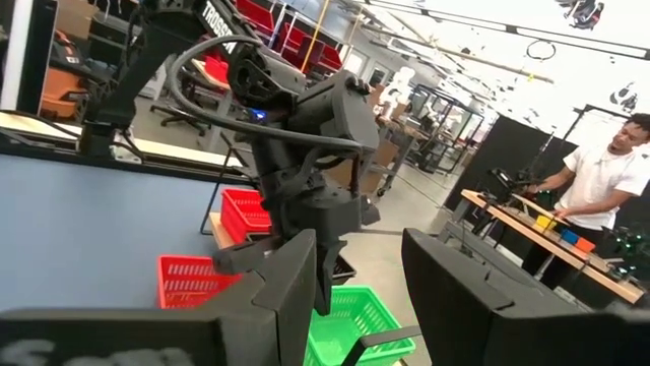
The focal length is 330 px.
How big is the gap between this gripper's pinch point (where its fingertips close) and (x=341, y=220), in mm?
182

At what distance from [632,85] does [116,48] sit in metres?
5.370

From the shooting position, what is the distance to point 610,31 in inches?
129.75

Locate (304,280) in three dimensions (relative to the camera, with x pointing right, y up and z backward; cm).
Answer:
(-0.5, -2.3, -7.9)

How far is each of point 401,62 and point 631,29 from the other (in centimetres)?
262.5

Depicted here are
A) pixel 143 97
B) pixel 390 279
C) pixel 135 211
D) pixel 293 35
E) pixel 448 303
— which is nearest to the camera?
pixel 448 303

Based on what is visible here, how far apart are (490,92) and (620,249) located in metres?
2.969

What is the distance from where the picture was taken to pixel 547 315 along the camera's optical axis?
0.170 ft

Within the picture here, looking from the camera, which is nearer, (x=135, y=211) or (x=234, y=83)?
(x=234, y=83)

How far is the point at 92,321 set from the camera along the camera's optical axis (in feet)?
0.113

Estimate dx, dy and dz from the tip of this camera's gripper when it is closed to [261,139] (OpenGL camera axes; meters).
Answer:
(-0.074, 0.063, -0.212)

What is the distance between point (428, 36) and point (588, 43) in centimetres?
208.3

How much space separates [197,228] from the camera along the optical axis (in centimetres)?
60.5

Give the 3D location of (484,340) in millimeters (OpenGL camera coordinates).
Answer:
(29, -29, -61)

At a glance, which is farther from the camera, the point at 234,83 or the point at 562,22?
the point at 562,22

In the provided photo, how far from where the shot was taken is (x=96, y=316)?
1.36 inches

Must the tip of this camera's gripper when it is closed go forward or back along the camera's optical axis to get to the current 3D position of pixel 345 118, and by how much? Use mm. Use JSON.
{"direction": "forward", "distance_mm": 162}

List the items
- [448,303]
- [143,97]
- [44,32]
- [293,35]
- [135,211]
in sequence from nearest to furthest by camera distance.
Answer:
[448,303]
[135,211]
[44,32]
[143,97]
[293,35]

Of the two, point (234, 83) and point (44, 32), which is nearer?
point (234, 83)

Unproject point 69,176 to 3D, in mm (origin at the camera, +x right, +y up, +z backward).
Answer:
(-451, 15, -570)

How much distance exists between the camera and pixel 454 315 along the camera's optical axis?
0.072 meters

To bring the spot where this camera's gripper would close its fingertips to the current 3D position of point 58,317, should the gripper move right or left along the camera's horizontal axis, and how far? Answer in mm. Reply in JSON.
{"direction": "left", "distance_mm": 39}

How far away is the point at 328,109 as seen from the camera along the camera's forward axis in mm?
283

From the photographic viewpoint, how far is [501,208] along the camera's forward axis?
2516mm

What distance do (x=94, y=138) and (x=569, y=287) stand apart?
10.008 ft

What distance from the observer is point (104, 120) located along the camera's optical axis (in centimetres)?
61.9

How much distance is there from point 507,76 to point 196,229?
5.017m
